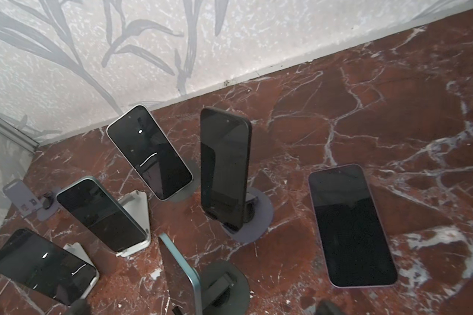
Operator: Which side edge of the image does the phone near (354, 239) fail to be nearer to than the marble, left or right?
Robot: Right
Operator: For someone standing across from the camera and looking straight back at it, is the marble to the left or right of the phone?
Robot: Left
